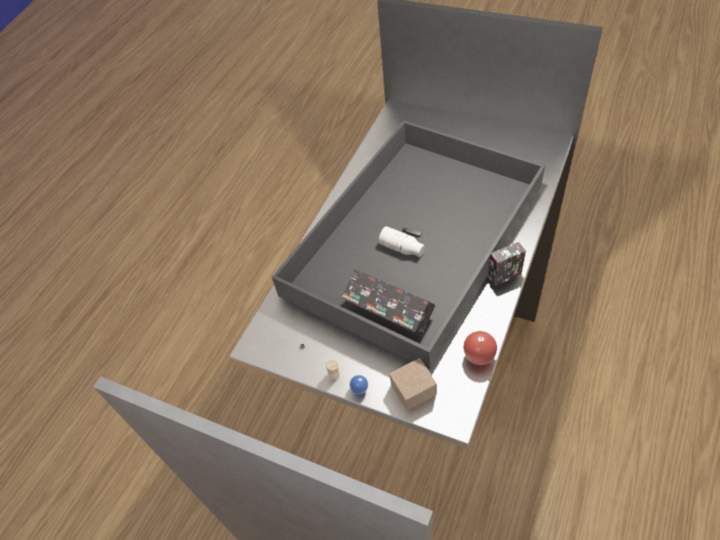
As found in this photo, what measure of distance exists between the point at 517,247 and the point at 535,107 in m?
0.51

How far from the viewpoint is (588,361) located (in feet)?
7.54

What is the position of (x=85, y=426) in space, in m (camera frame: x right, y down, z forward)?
(-1.036, 0.588, 2.336)

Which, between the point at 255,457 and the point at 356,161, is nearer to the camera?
the point at 255,457

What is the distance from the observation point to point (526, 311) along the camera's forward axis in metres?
2.39

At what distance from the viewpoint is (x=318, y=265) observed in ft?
4.90

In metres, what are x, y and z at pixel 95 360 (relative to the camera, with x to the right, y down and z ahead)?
(-1.070, 0.366, 2.512)

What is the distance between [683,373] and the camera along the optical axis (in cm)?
223.4

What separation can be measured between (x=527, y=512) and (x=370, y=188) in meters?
1.18

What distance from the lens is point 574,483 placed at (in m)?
2.04

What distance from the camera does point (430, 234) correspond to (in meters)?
1.52

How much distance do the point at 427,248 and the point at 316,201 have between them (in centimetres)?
152.3

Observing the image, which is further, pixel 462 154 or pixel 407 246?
pixel 462 154

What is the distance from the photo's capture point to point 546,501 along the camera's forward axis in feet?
6.59

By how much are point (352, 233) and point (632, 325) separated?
1.38m

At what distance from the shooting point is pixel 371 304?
4.370 ft

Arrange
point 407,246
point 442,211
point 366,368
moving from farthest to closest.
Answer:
point 442,211 > point 407,246 > point 366,368
